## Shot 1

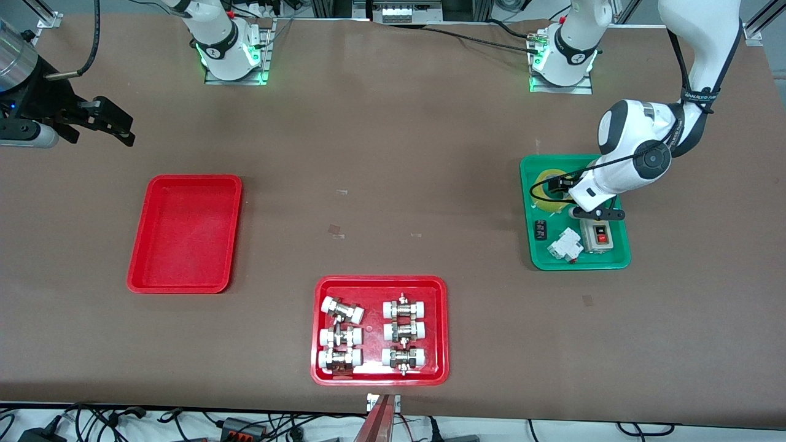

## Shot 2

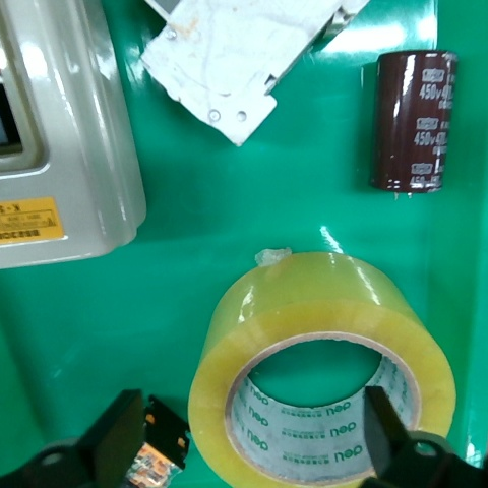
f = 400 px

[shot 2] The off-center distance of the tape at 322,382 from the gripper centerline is 3.4 centimetres to the right.
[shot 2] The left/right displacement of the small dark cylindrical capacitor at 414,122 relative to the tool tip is 6.0 centimetres to the right.
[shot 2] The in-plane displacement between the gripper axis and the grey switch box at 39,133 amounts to 6.3 centimetres to the left and 10.1 centimetres up.
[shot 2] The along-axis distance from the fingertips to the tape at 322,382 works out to 4.9 centimetres.
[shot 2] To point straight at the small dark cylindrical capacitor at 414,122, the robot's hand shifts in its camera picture up.
